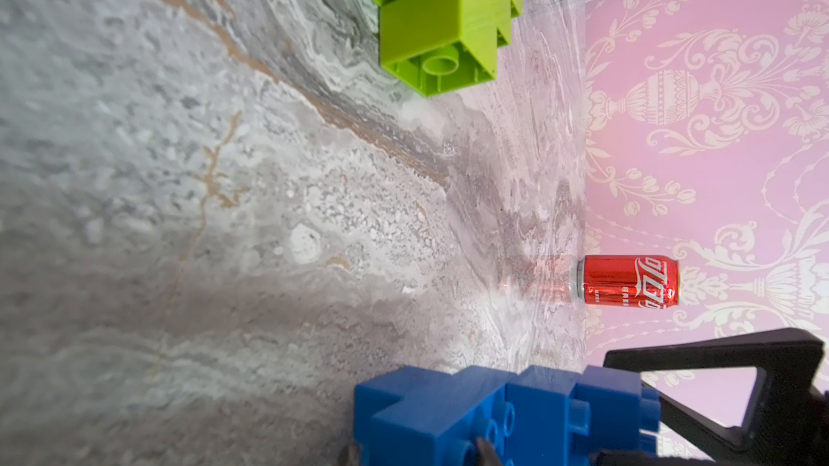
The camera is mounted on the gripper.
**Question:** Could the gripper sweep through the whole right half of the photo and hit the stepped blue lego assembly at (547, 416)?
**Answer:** yes

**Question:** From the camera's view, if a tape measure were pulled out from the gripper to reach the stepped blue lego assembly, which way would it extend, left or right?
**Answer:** right

